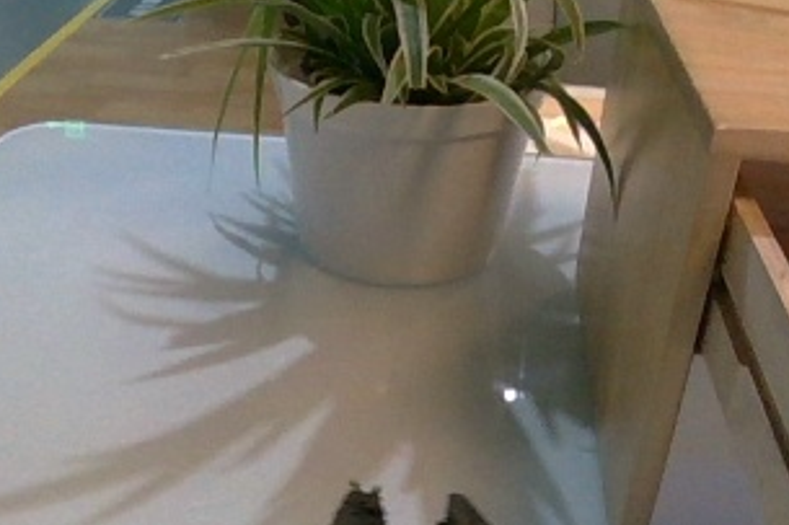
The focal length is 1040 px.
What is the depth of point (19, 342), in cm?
61.9
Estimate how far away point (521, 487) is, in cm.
51.4
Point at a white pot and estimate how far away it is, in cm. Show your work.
Position in the image: (402, 190)
Opposite edges: (290, 171), (508, 206)
Apparent size = sqrt((508 - 290)**2 + (206 - 171)**2) = 221 px
True size ~ 14.1 cm
Depth = focal length * true size / apparent size = 1040 * 14.1 / 221 = 66.4 cm
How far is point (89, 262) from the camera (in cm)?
70.1
